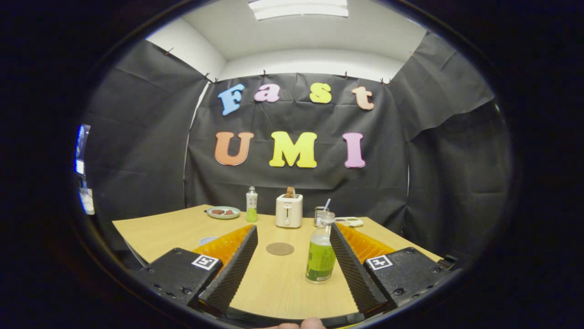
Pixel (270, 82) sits 111 cm from the camera.
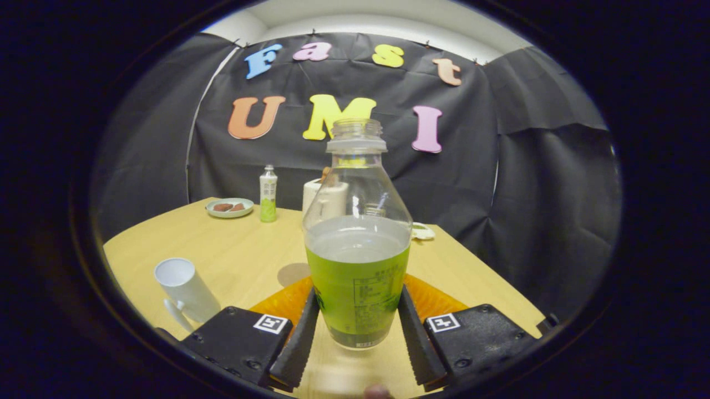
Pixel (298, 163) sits 78 cm from the camera.
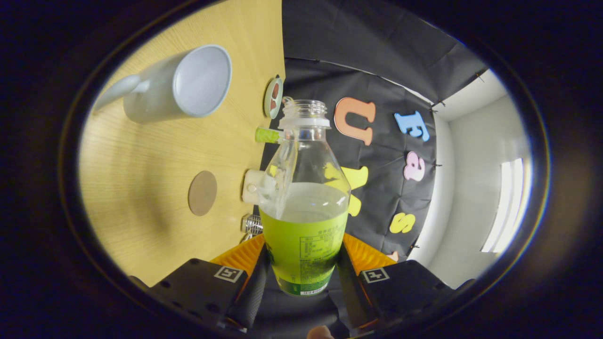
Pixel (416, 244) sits 101 cm from the camera.
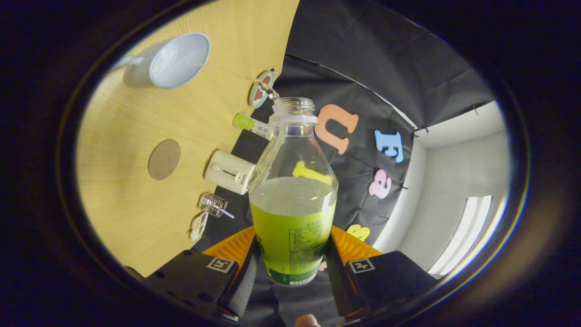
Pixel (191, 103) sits 27 cm from the camera.
